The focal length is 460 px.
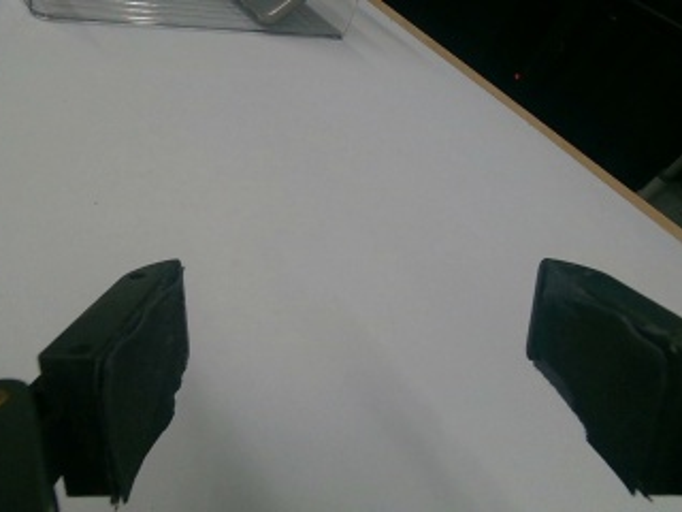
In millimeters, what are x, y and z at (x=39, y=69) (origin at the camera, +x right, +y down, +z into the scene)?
(-151, -94, 223)

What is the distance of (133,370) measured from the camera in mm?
68

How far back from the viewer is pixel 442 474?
0.160 m

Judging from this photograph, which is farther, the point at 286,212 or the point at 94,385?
the point at 286,212

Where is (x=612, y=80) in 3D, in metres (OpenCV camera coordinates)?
(0.871, -0.565, 1.525)

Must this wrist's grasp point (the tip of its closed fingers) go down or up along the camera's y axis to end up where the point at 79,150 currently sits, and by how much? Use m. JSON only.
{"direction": "up", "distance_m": 0.053}

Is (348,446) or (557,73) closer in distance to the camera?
(348,446)

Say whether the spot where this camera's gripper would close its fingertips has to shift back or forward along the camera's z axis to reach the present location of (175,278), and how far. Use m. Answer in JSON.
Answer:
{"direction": "back", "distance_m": 0.025}

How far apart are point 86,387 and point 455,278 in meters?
0.200

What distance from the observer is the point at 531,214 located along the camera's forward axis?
31.9cm

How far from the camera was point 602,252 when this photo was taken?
1.047ft

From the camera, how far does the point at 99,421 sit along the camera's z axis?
0.061 meters

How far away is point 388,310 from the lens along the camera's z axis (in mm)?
203

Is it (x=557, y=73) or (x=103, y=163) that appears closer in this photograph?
(x=103, y=163)

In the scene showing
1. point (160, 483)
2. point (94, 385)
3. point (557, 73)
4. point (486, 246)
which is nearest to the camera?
point (94, 385)

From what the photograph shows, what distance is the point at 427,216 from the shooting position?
0.877 ft

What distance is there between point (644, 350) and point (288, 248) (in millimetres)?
153

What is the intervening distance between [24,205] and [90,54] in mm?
126

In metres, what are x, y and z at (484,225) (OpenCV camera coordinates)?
(0.086, -0.019, 0.284)

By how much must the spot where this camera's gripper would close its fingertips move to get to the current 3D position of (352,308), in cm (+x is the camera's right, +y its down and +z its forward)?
(0.2, 1.5, 8.3)

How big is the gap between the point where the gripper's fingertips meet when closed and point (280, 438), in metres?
0.065

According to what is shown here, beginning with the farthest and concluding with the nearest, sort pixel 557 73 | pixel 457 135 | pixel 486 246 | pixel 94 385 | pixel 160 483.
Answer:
pixel 557 73 → pixel 457 135 → pixel 486 246 → pixel 160 483 → pixel 94 385

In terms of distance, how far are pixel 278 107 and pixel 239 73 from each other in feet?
0.128

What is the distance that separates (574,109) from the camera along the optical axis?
1.609 m

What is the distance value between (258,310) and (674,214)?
1.699 meters

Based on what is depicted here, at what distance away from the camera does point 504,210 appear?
0.308m

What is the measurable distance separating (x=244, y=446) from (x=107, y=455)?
0.271 feet
